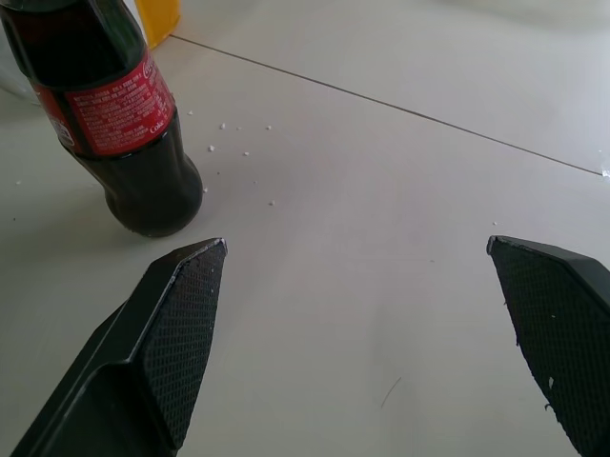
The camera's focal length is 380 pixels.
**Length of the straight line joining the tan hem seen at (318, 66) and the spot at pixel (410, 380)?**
I can't answer that: there isn't a tan hem in the photo.

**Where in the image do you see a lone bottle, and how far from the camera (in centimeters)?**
(115, 115), 15.5 centimetres

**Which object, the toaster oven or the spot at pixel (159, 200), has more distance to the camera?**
I can't find the toaster oven in this picture.

